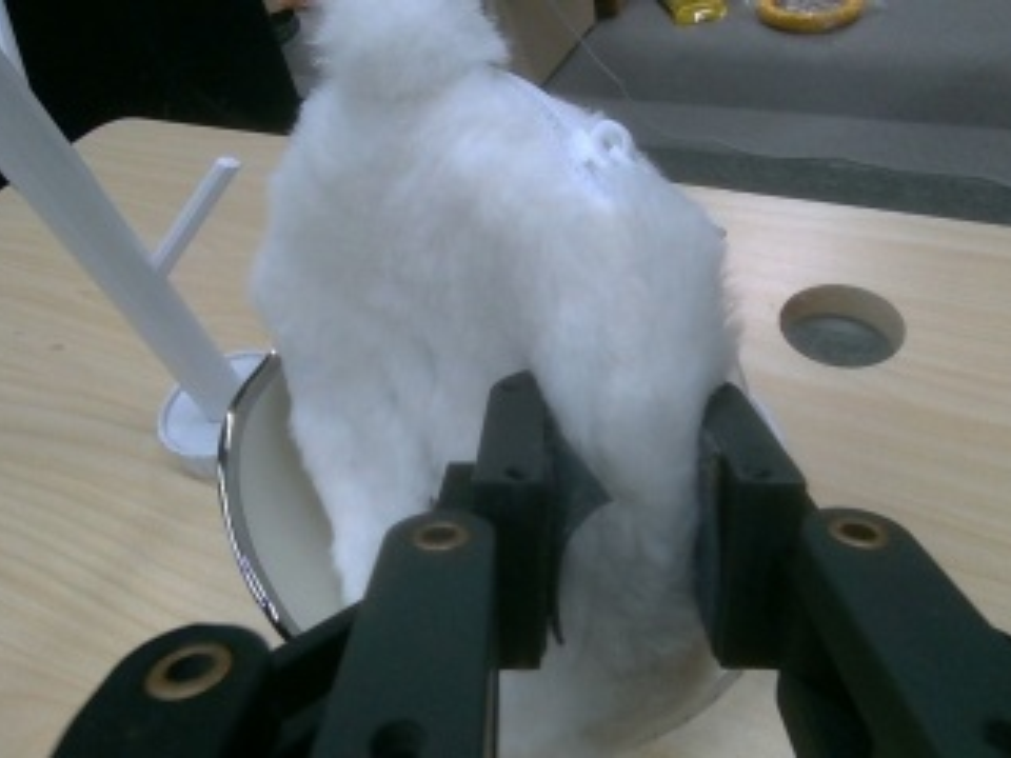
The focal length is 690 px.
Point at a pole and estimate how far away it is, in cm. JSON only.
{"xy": [67, 203], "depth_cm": 20.7}
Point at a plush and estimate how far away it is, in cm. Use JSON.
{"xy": [494, 238], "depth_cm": 9.1}
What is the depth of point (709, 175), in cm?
150.3
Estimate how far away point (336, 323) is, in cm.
15.5
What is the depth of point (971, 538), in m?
0.221
